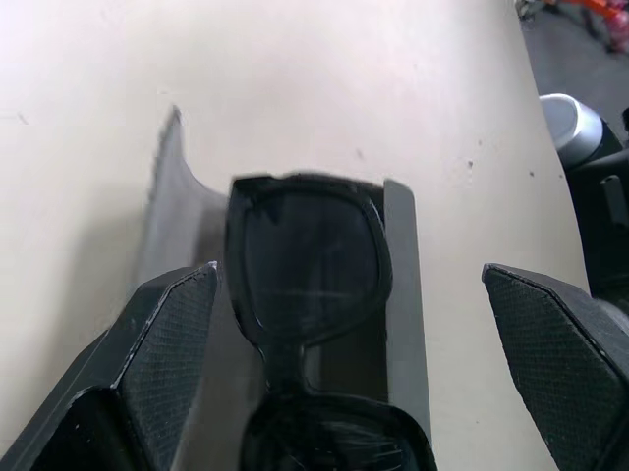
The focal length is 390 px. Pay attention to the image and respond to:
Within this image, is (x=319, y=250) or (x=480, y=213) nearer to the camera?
(x=319, y=250)

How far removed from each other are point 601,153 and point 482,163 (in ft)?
0.812

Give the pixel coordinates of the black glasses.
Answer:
[305,255]

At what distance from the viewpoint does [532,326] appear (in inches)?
3.17

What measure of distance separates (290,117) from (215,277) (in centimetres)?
10.7

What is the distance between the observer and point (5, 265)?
13.3 centimetres

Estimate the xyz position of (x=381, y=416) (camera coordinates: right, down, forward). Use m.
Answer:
(0.018, 0.049, 0.105)

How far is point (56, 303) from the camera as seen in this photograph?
0.132 metres

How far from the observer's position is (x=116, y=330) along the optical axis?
2.61 inches

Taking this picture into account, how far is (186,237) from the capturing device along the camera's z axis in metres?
0.148

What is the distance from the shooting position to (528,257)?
0.195 meters

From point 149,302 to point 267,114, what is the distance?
0.437ft

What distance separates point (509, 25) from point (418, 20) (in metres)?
0.080

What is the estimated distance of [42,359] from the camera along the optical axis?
0.125 m

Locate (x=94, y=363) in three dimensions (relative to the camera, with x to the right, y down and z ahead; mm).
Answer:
(-35, 20, 61)

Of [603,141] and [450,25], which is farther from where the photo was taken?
[603,141]

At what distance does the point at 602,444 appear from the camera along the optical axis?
60 millimetres

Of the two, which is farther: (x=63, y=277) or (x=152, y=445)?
(x=63, y=277)
